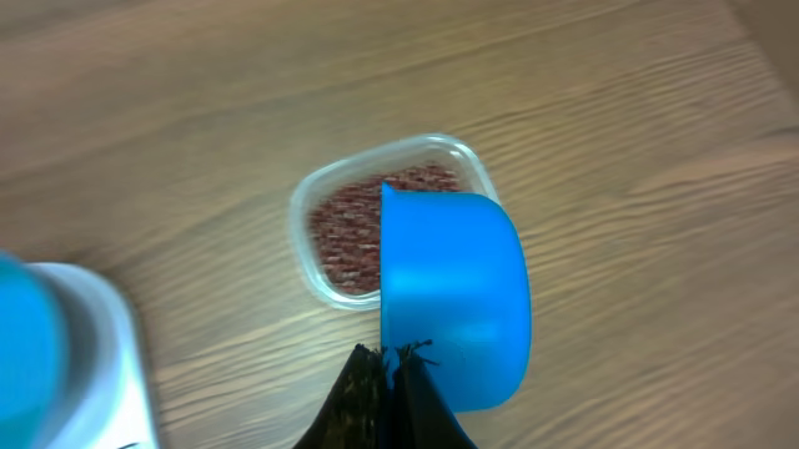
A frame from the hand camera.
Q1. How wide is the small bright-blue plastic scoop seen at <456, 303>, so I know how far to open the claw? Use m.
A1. 0.044 metres

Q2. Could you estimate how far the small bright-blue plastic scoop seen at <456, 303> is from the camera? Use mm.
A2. 113 millimetres

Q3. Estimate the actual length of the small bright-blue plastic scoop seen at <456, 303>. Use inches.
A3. 2.8 inches

